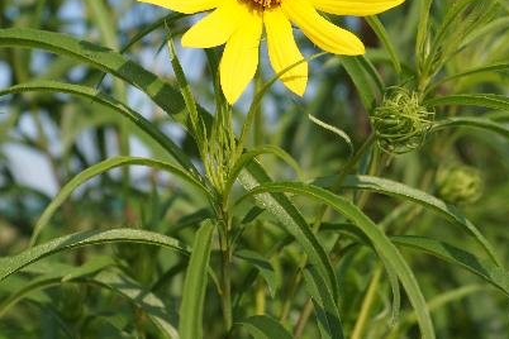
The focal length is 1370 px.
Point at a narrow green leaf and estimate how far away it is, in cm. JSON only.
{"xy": [413, 197], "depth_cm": 32.3}
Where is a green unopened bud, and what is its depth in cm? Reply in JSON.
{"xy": [400, 122], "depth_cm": 31.4}
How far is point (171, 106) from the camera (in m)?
0.32
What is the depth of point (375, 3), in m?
0.33
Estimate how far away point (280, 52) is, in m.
0.33
